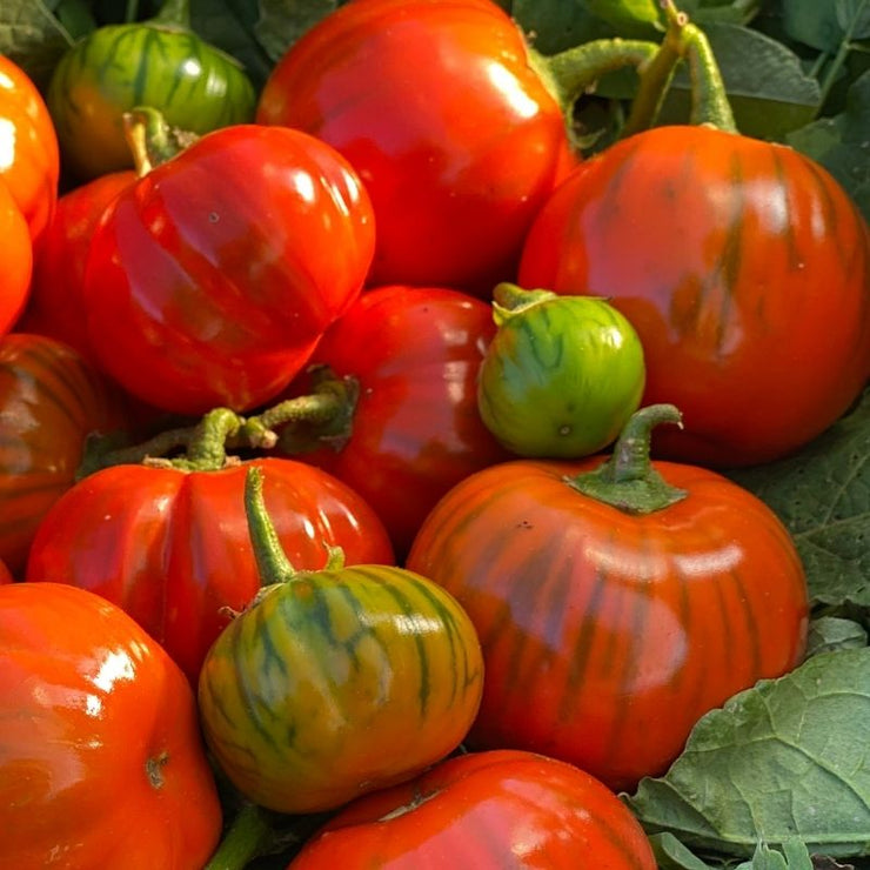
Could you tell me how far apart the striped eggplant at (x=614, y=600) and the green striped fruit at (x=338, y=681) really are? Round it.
My estimate is 0.06 m.

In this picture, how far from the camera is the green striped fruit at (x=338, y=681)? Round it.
Maybe 0.30 m.

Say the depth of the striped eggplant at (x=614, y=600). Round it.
It's 0.33 m away.

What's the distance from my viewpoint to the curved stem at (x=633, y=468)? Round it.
Looks like 0.35 m.

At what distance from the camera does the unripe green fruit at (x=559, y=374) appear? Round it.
Close to 0.35 m.

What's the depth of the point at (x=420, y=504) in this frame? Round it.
It's roughly 0.38 m from the lens.

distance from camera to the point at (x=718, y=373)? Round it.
0.38 m or so.

